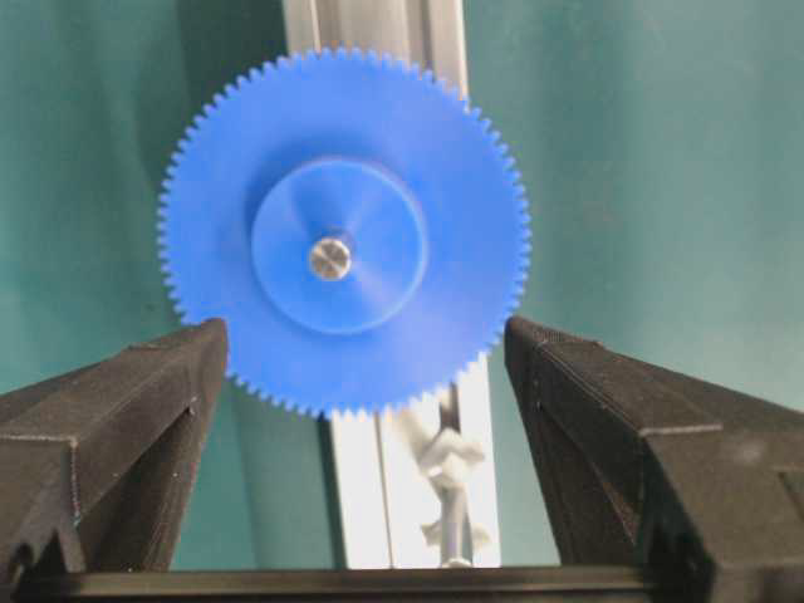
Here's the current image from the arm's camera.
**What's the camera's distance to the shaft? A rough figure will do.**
24 centimetres

